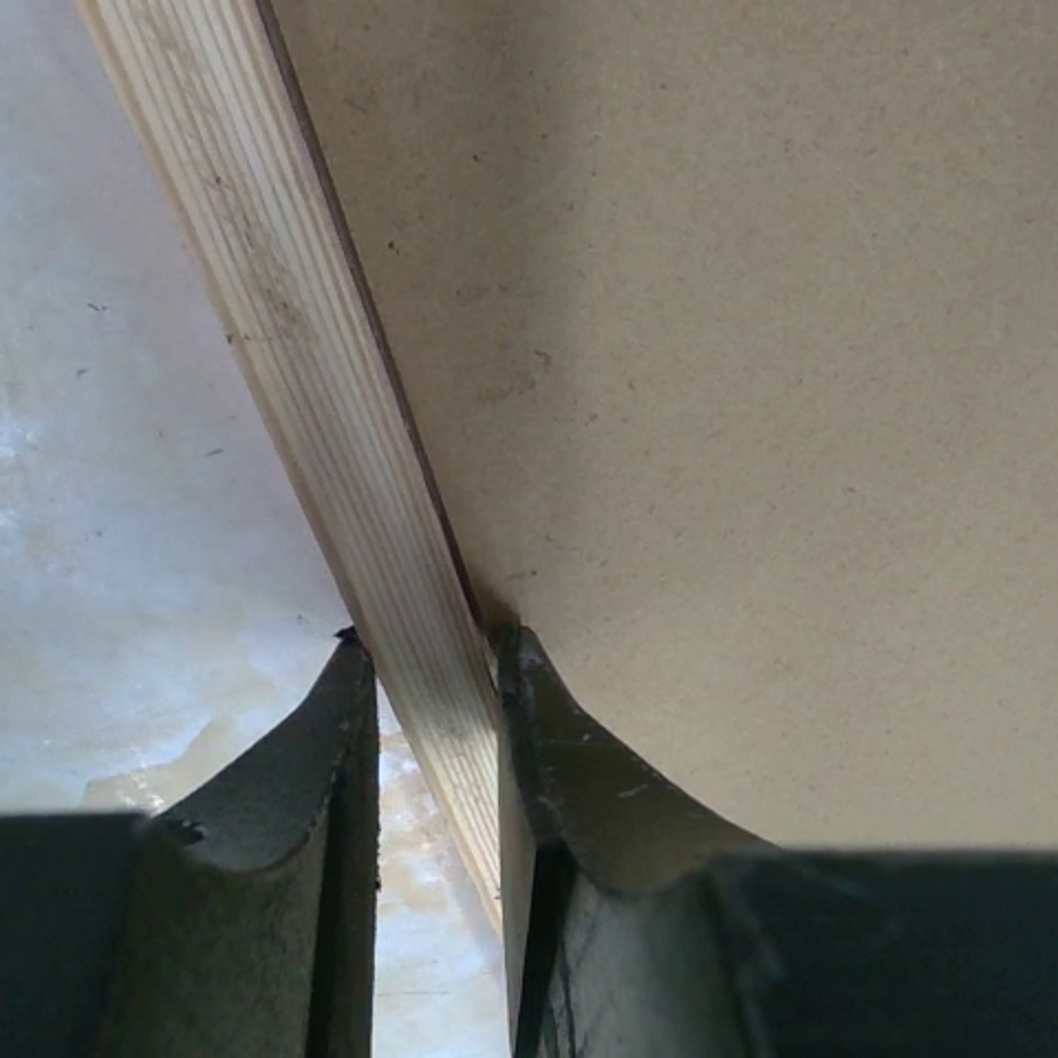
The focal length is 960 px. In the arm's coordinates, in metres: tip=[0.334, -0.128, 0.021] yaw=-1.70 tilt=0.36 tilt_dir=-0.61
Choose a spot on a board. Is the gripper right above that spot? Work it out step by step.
Board: pixel (862, 331)
Going straight down, the gripper lands at: (445, 652)
Error right in the image ~ 0.062 m
Error up in the image ~ 0.047 m
Image right, in the arm's axes = (cos(yaw), sin(yaw)) = (cos(-1.70), sin(-1.70)) = (-0.129, -0.992)
Image up, in the arm's axes = (-sin(yaw), cos(yaw)) = (0.992, -0.129)
Move = error right * image right + error up * image up = 0.062 * (-0.129, -0.992) + 0.047 * (0.992, -0.129) = (0.039, -0.068) m
Target = tip + move = (0.334, -0.128) + (0.039, -0.068) = (0.373, -0.196) m
Length of the move = sqrt(0.039**2 + (-0.068)**2) = 0.078 m
Lined up (within 0.02 m)? 0.078 >= 0.02, so no
